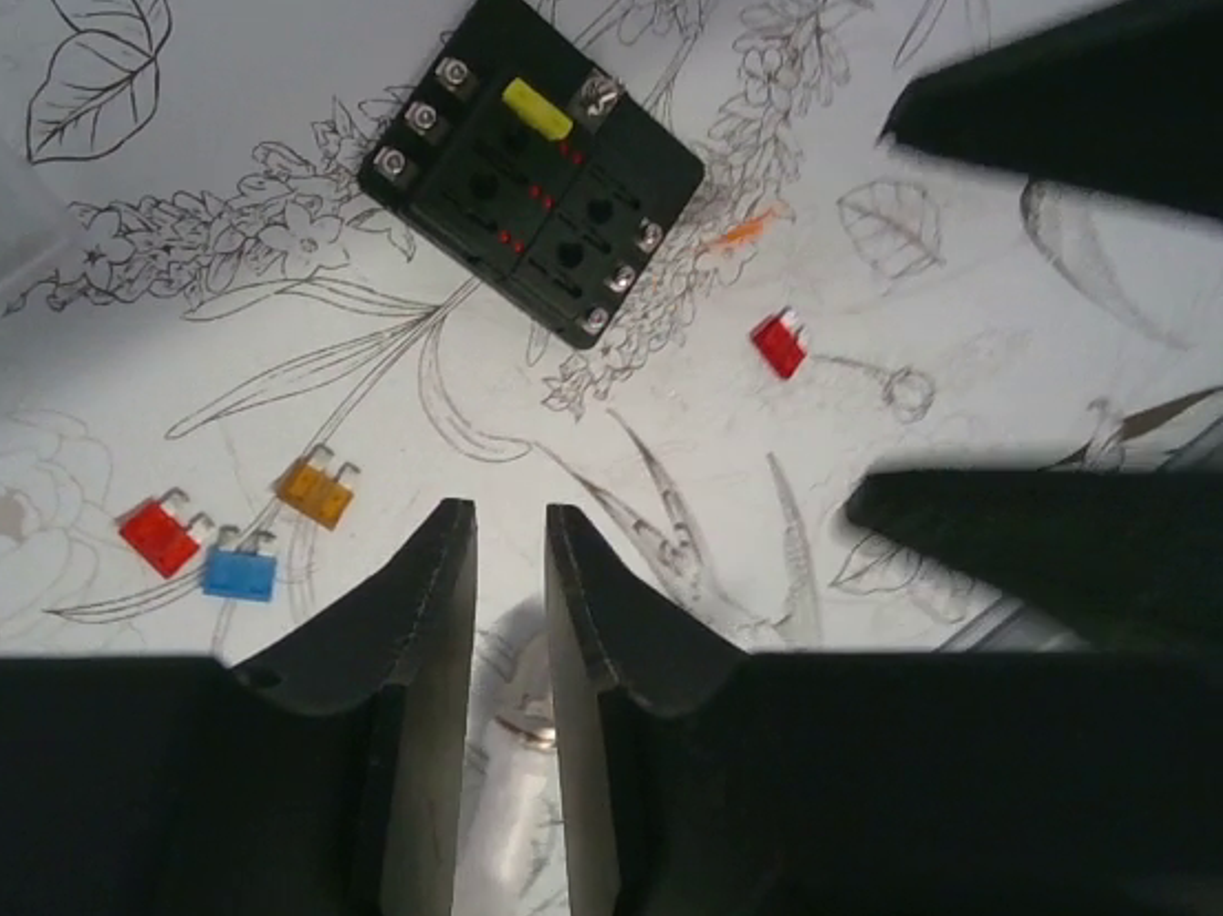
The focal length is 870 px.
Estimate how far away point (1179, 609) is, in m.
0.104
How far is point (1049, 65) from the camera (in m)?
0.127
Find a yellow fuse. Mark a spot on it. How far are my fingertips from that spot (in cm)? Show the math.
Where the fingertips would meet: at (480, 519), depth ≈ 15.0 cm
Yellow fuse: at (527, 102), depth ≈ 22.2 cm
Forward = object depth − fingertip depth = 22.2 − 15.0 = 7.2 cm
Right of the fingertips ≈ 0.9 cm
Down from the fingertips ≈ -9.8 cm
Distance = √(forward² + right² + down²) = √(7.2² + 0.9² + (-9.8)²) = 12.2 cm
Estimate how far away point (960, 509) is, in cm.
10.2
